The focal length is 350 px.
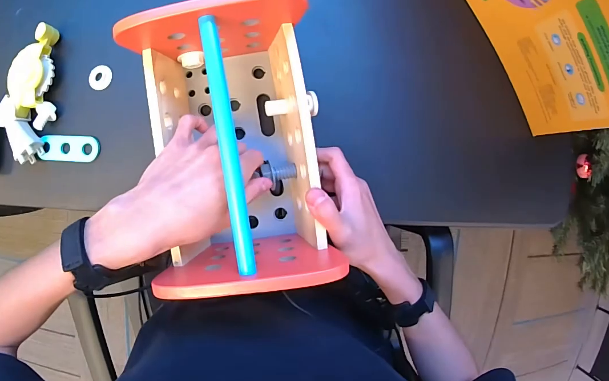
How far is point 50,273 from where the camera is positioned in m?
0.231

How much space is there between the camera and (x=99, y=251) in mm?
243

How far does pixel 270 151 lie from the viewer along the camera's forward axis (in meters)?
0.406

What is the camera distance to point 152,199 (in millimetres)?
264

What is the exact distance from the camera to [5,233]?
1.019 meters

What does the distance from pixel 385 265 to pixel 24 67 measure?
0.524 metres

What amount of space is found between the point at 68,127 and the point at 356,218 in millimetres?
387

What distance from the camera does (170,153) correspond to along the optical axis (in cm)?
30.1

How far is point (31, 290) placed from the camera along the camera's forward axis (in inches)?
8.80

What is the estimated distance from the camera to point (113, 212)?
0.255 m

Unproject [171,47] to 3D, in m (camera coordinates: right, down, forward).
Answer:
(-0.131, -0.149, 0.322)

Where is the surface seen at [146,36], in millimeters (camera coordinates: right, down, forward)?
(-151, -158, 302)

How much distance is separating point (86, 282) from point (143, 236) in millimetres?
66

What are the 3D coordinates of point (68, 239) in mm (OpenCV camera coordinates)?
(-193, 41, 240)

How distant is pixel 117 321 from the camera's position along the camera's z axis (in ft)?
3.561

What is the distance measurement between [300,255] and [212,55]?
0.196 m
